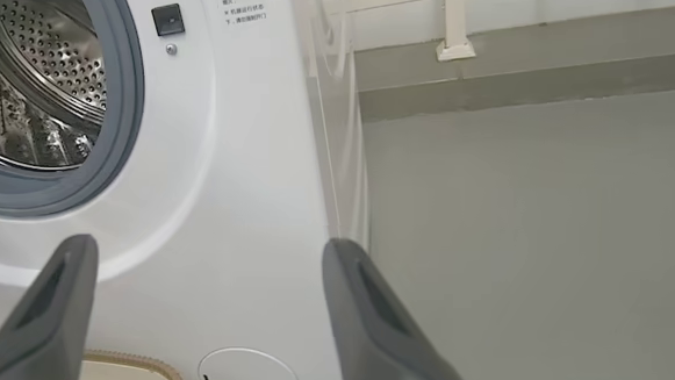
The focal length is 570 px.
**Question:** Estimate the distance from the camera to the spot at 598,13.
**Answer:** Around 129.3 centimeters

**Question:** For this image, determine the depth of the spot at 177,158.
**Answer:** Around 46.5 centimeters

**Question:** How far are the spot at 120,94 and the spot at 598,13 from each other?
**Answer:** Around 114.1 centimeters

